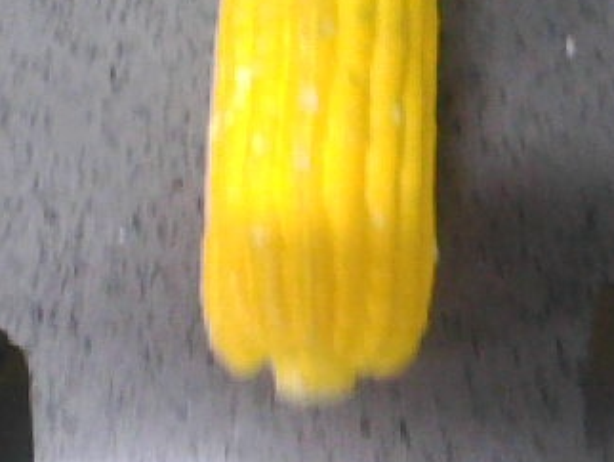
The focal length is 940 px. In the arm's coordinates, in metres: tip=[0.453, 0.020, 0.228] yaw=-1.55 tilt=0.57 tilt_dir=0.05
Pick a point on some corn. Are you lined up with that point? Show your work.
Corn: at (317, 251)
Spot straight below the gripper: (326, 372)
Offset right in the image ≈ -0.002 m
Offset up in the image ≈ 0.024 m
Image right, in the arm's axes = (cos(yaw), sin(yaw)) = (cos(-1.55), sin(-1.55)) = (0.021, -1.000)
Image up, in the arm's axes = (-sin(yaw), cos(yaw)) = (1.000, 0.021)
Move = offset right × image right + offset up × image up = -0.002 × (0.021, -1.000) + 0.024 × (1.000, 0.021) = (0.024, 0.003) m
Target = tip + move = (0.453, 0.020) + (0.024, 0.003) = (0.477, 0.023) m
Distance to move = √(0.024² + 0.003²) = 0.024 m
Lined up (within 0.02 m)? 0.024 ≥ 0.02, so no
